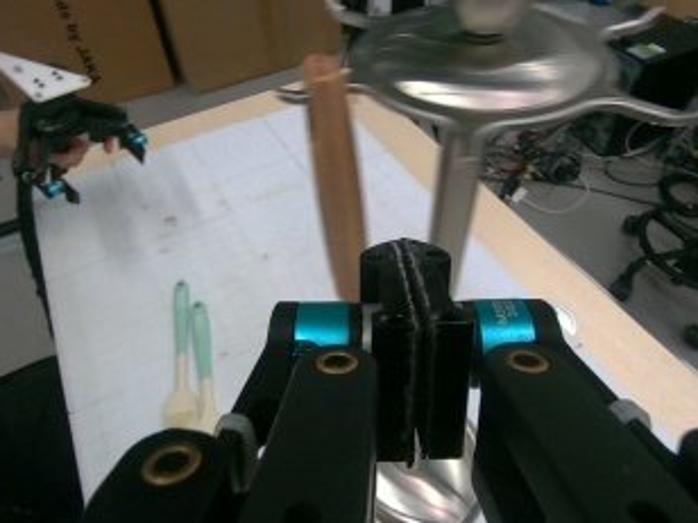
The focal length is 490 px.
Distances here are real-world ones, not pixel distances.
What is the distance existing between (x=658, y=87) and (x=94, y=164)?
1.629 meters

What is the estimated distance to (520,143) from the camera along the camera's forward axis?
176.4 centimetres

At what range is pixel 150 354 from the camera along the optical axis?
1.778 feet

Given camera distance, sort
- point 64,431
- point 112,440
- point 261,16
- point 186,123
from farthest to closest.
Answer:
1. point 261,16
2. point 186,123
3. point 64,431
4. point 112,440

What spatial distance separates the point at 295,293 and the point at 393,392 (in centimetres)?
51.3

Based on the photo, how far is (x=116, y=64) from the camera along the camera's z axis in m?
1.947

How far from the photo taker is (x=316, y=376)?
2.65 inches

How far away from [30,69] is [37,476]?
0.477m

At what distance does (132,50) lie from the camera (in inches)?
76.52

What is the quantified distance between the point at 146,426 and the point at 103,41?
186.5 cm

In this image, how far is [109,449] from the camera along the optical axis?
473 mm

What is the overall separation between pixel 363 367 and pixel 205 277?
57.1 centimetres

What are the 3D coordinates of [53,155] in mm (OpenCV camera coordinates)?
(-350, -126, 581)

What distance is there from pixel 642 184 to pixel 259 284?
1530 millimetres

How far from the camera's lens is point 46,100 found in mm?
524

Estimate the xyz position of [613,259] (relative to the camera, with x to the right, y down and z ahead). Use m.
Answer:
(0.772, -0.006, 1.435)

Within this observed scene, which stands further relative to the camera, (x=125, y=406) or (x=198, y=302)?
(x=198, y=302)

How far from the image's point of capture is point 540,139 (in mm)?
1770

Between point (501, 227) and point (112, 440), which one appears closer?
point (112, 440)

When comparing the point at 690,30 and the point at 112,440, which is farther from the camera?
the point at 690,30

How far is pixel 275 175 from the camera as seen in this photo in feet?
2.414

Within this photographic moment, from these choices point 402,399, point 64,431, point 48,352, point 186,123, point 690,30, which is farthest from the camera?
point 690,30

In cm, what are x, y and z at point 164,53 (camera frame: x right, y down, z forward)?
(-75.6, -85.4, 201.2)
